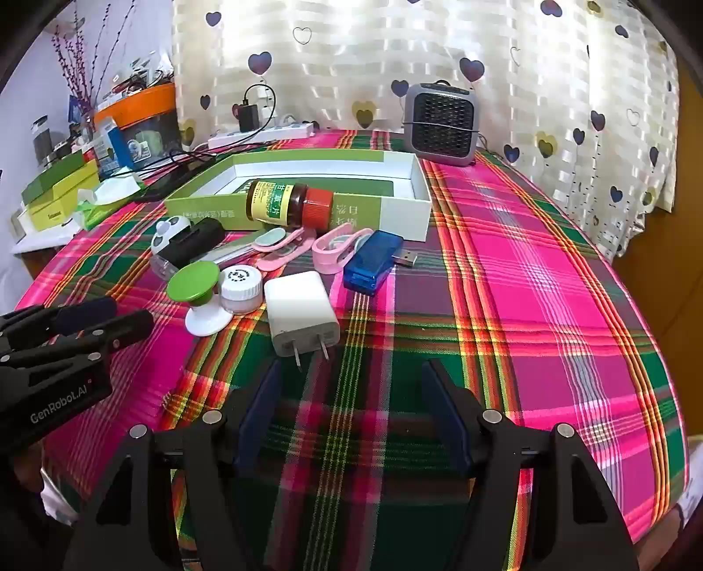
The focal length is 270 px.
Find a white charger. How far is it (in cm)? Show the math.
Position in the image: (303, 324)
Edge pixels: (269, 327), (334, 312)
Size in pixels = √((334 − 269)² + (327 − 312)²) = 67 px
Actual size ≈ 3.1 cm
Distance = focal length × actual size / size in pixels = 270 × 3.1 / 67 = 12.5 cm
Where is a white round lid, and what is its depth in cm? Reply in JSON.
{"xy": [240, 282], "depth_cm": 14.4}
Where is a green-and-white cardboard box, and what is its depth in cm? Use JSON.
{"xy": [377, 199], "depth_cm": 18.5}
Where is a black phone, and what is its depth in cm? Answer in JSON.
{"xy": [174, 179], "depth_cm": 33.9}
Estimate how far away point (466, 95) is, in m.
0.29
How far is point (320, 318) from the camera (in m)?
0.12
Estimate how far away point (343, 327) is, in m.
0.14
